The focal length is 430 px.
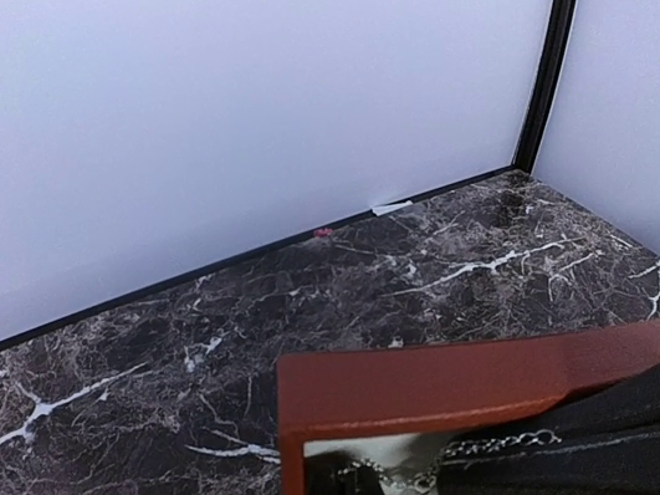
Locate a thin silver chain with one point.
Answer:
(502,444)

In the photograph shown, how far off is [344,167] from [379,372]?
1.431 feet

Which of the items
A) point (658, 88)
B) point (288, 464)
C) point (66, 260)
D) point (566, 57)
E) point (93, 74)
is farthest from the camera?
point (566, 57)

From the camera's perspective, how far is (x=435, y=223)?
52.8cm

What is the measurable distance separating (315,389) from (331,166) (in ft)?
1.412

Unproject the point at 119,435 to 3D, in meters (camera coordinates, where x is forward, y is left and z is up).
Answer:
(0.271, 0.157, -0.139)

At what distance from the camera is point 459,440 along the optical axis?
3.29 inches

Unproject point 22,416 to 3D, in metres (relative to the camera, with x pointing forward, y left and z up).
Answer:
(0.266, 0.251, -0.135)

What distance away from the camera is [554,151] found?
699 millimetres

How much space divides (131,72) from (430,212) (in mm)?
394

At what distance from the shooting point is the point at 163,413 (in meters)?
0.292

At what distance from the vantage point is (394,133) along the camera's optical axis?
526 mm

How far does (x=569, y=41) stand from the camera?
0.596 metres

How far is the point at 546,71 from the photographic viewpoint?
634mm

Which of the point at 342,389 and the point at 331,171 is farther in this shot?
the point at 331,171

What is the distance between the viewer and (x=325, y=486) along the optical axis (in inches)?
3.07

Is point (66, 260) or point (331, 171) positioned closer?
point (66, 260)

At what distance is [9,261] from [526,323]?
19.69 inches
